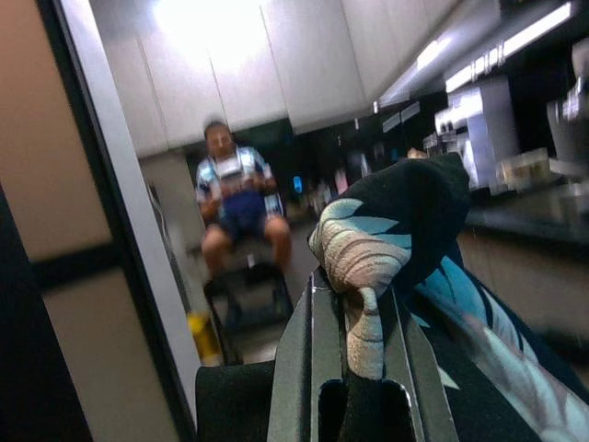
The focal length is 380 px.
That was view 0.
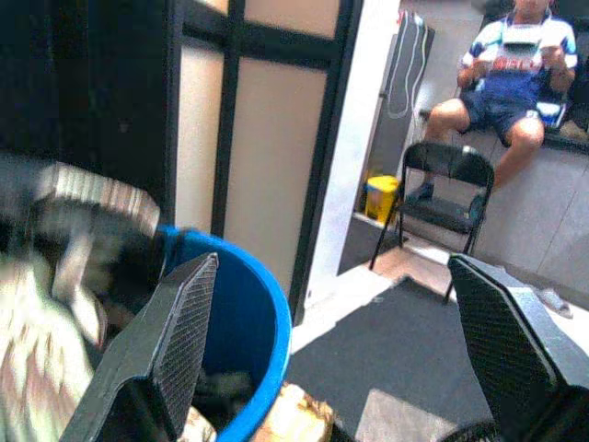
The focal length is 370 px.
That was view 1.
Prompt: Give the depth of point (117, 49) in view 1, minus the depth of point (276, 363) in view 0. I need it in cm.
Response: 33.7 centimetres

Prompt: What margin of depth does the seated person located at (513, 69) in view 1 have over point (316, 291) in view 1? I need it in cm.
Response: 30.4 centimetres

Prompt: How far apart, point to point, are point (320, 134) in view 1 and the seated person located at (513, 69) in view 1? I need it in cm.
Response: 113.3 centimetres

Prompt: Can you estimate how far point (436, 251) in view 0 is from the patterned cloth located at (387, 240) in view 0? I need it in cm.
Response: 1.8 centimetres

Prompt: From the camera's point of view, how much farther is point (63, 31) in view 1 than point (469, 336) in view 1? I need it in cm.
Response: 27.4 centimetres

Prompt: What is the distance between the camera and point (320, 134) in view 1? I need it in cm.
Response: 106.4 centimetres

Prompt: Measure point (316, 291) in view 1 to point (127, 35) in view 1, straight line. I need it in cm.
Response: 106.6 centimetres

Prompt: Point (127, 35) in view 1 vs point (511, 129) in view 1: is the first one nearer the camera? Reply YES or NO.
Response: YES

